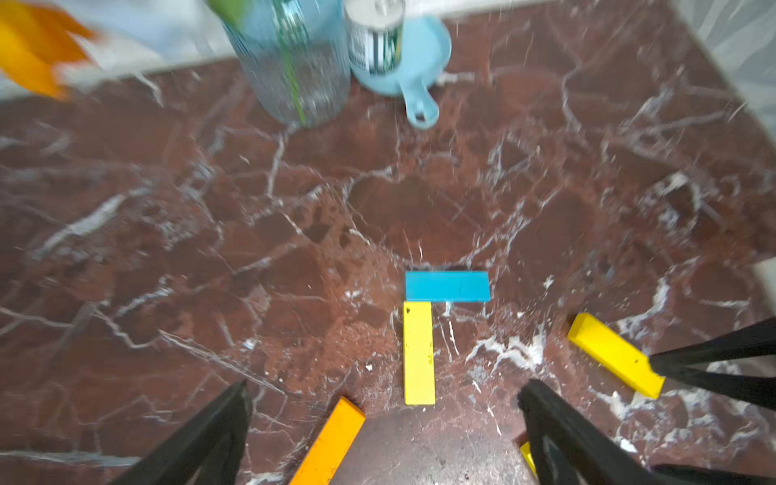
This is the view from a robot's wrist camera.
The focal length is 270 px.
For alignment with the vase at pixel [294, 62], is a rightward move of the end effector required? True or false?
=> False
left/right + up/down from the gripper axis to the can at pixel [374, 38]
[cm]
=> It's 1.4 centimeters left and 14.4 centimeters up in the gripper's frame.
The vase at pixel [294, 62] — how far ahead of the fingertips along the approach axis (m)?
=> It's 0.270 meters.
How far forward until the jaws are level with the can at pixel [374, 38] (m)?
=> The can at pixel [374, 38]: 0.331 meters.
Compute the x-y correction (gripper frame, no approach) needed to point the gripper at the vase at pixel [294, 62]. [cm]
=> Go 9.6 centimeters left and 11.6 centimeters up.
